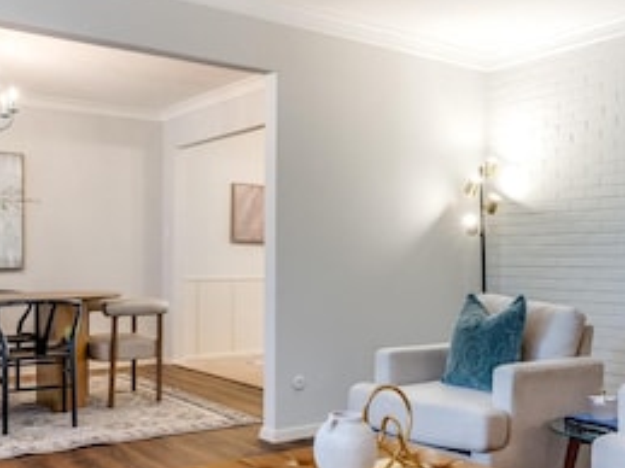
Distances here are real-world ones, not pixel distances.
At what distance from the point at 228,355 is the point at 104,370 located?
1451 millimetres

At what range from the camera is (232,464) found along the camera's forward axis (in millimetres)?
2365

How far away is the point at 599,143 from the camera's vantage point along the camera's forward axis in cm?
473

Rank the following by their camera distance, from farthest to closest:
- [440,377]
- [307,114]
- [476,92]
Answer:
[476,92] → [307,114] → [440,377]

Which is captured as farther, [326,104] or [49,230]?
[49,230]

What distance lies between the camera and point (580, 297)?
4.81 meters

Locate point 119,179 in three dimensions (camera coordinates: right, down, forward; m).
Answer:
(-1.87, -0.51, 7.50)

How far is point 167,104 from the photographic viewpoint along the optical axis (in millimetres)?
7386

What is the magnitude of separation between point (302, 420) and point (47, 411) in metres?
1.90

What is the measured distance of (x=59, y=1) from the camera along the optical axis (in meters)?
3.77

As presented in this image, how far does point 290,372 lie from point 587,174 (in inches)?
87.4

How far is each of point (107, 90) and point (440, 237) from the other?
3291 millimetres

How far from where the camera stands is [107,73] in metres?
6.11

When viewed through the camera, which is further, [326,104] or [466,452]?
[326,104]

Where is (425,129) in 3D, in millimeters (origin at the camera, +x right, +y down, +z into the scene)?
(758, -687, 5139)

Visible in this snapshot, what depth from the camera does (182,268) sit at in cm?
769

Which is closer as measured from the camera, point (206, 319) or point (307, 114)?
point (307, 114)

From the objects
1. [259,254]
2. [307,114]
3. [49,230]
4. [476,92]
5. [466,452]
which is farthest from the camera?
[259,254]

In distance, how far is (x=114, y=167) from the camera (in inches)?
294

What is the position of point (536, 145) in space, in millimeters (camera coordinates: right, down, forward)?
(1492, -573, 5104)

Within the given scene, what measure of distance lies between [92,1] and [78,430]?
247 cm

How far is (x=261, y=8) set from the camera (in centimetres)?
442

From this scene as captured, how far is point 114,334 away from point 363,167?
6.81 ft
